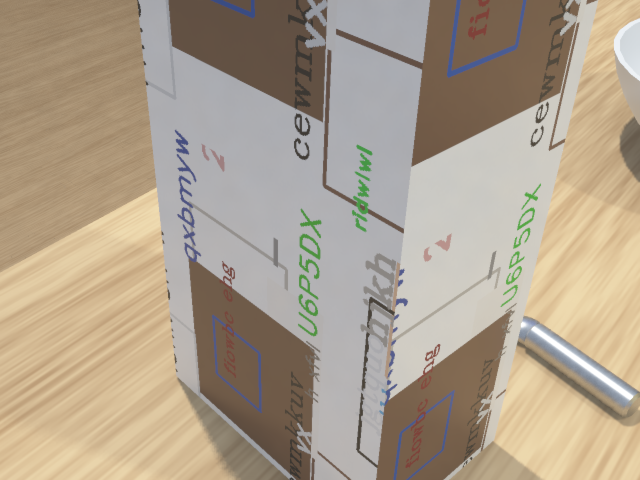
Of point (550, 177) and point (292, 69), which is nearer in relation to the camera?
point (292, 69)

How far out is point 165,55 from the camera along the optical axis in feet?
0.683

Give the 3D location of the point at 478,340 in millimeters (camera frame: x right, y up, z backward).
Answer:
(44, -28, -220)

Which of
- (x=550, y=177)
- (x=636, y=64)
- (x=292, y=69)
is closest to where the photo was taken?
(x=292, y=69)

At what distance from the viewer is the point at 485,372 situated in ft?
0.770

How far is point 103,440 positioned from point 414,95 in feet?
0.571

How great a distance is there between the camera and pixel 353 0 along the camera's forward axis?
0.151 meters

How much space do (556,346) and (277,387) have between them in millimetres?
117

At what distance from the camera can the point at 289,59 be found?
0.563 feet

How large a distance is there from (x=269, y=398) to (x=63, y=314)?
116mm

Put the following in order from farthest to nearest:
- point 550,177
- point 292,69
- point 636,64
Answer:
point 636,64, point 550,177, point 292,69

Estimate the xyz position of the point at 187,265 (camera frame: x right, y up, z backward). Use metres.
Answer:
(-0.041, -0.008, -0.246)

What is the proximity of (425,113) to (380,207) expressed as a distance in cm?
2.5

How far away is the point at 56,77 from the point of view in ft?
7.669

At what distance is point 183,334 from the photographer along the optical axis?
26.9 centimetres

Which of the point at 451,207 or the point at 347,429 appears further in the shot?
the point at 347,429

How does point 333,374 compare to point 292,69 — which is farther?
point 333,374

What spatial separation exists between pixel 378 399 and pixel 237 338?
0.060 metres

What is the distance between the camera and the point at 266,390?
0.240m

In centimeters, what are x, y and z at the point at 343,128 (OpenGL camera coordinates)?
(0.5, 2.4, -16.7)

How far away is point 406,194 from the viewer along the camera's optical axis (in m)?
0.161

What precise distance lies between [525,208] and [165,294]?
17.3 cm

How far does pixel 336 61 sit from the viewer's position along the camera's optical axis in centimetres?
16.1
